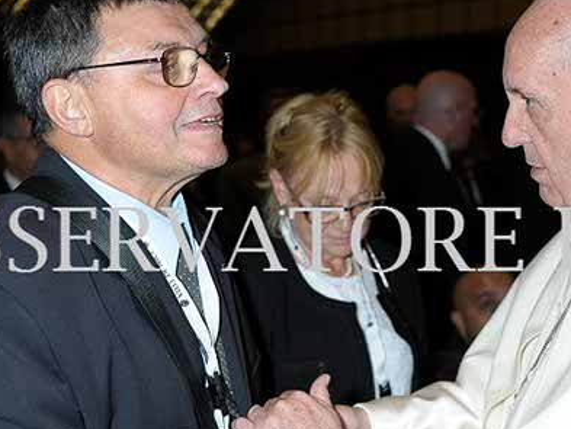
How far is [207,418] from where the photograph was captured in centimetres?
204

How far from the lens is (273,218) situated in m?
3.52

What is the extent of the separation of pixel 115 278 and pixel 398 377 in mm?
1661

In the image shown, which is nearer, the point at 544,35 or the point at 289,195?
the point at 544,35

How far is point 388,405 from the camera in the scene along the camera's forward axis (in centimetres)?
257

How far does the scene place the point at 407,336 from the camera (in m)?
3.43

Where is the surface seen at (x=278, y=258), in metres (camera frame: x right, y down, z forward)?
(-0.02, 0.15, 3.33)

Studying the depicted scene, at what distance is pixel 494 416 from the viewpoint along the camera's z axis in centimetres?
250

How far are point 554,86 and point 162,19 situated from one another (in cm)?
87

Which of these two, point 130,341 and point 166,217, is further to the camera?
point 166,217

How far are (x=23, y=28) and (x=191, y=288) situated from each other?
0.69m

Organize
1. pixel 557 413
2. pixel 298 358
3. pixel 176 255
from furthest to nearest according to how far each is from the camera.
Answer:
pixel 298 358 > pixel 176 255 > pixel 557 413

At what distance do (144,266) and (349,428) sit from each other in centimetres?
77

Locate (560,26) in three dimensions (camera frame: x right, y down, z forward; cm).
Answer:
(61, -41, 208)

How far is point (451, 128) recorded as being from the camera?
615cm

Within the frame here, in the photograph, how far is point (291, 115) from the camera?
3487 millimetres

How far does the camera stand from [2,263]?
1.81 meters

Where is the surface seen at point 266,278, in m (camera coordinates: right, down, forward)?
(-0.06, 0.22, 3.29)

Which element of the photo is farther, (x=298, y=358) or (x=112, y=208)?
(x=298, y=358)

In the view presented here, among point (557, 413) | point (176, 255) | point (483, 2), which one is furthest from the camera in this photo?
point (483, 2)

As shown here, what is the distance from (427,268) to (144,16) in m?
3.17

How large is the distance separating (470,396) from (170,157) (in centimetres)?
111

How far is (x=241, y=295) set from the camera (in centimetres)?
320
